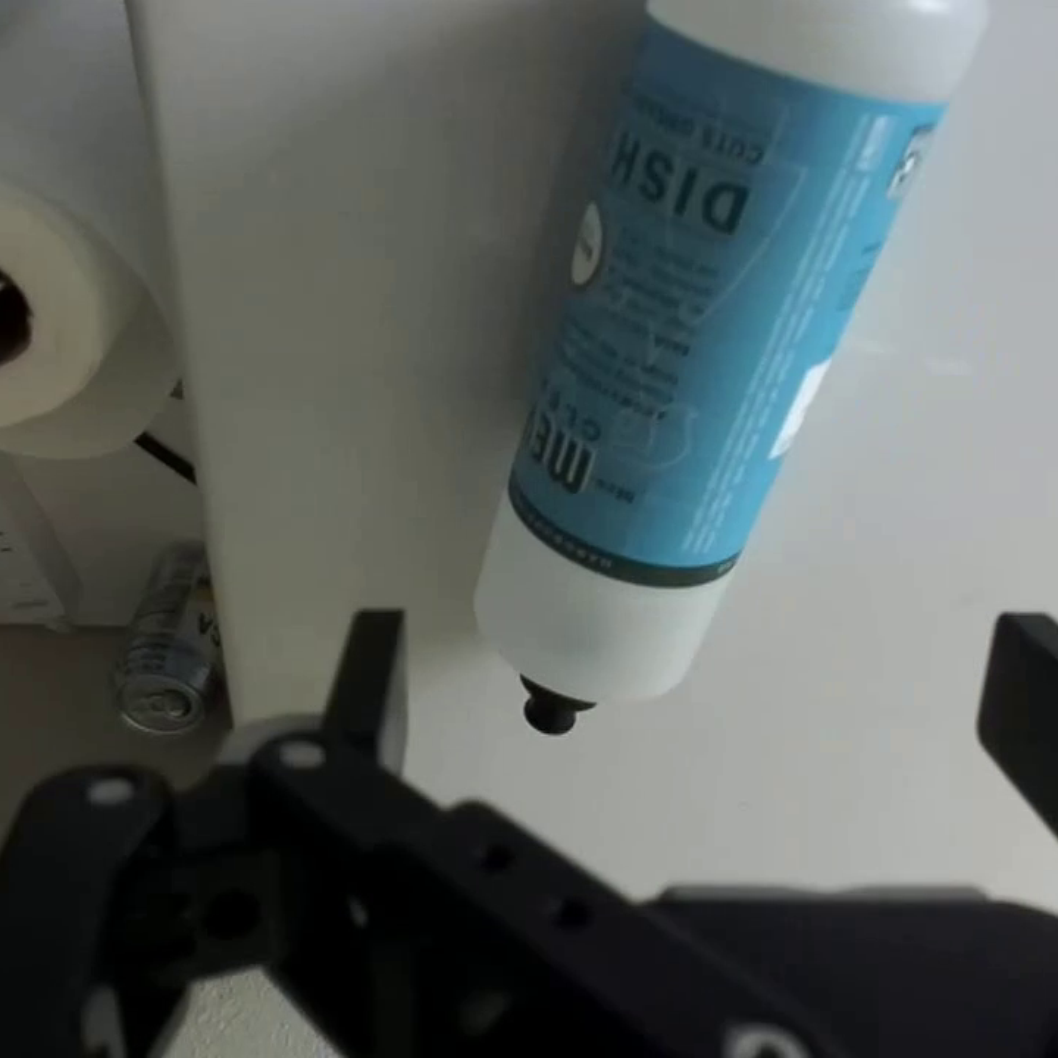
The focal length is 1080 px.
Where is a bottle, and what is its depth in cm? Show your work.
Pixel: (700, 322)
Edge pixels: (572, 278), (818, 391)
Size in the image = sqrt((818 - 572)^2 + (391 - 278)^2) = 271 px
True size: about 5.8 cm
Distance from the camera = focal length * true size / size in the image = 1080 * 5.8 / 271 = 23.1 cm
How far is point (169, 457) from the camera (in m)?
0.656
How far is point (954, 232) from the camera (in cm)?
26.1
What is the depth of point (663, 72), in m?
0.201
